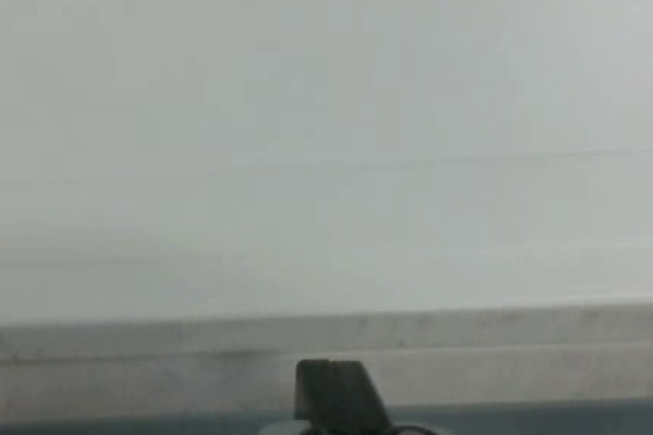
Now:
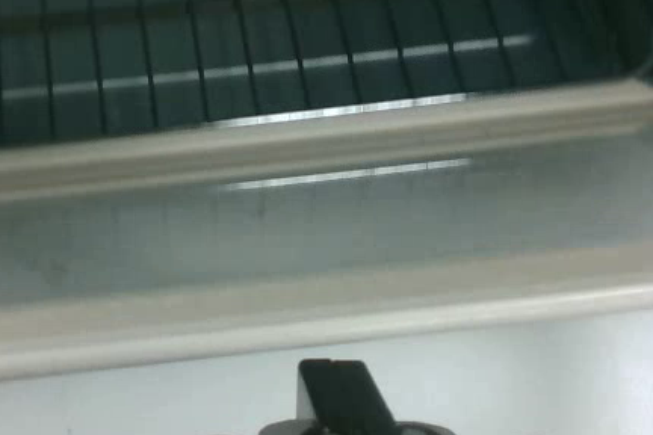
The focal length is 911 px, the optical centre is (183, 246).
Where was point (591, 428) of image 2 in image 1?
out of view
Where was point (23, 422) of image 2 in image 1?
out of view
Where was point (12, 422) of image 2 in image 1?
out of view
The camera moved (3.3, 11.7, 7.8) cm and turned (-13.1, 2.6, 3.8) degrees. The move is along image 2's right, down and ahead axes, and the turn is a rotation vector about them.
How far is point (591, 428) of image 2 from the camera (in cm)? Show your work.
Same point in image 1: out of view, so can't triangulate
Depth: about 37.8 cm
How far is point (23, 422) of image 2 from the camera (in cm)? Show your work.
Same point in image 1: out of view, so can't triangulate
Depth: about 38.9 cm
